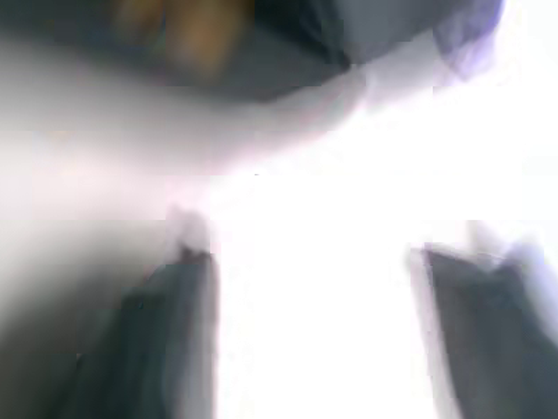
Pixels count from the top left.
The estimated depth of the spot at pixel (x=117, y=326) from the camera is sixty-three millimetres.
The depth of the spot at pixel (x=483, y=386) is seventy-three millimetres.
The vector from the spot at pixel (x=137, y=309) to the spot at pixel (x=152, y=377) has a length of nine millimetres.
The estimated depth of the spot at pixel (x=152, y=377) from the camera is sixty millimetres.
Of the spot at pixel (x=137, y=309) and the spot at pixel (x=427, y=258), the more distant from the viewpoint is the spot at pixel (x=427, y=258).
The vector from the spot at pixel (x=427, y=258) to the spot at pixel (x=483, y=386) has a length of twenty-six millimetres.
